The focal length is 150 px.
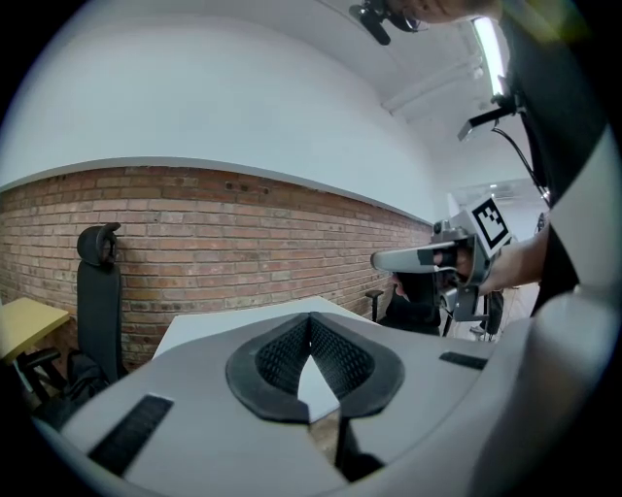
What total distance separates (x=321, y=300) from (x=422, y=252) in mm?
736

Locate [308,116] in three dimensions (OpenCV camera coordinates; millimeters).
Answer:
(-14, -776, 700)

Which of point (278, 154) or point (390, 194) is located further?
point (390, 194)

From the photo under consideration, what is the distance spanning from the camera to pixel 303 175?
2.240 feet

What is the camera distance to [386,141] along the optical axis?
1219 mm

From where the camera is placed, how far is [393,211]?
1.328m

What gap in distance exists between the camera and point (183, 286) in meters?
0.496

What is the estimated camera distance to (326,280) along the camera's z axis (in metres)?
0.923

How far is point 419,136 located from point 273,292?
11.886 feet

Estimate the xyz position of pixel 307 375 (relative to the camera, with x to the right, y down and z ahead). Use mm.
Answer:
(-9, 338, 315)

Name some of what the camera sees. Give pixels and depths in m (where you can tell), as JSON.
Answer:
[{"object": "brick wall", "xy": [224, 242], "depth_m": 0.603}, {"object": "white tabletop", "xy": [234, 326]}]

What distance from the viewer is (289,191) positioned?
77.9cm

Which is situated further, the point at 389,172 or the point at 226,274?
the point at 389,172

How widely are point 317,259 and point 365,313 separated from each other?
73.5 cm

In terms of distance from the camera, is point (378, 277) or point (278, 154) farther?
point (378, 277)

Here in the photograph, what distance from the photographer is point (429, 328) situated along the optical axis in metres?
0.957

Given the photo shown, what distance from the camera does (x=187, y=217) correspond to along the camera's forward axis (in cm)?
51.0

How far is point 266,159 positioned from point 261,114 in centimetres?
26.8
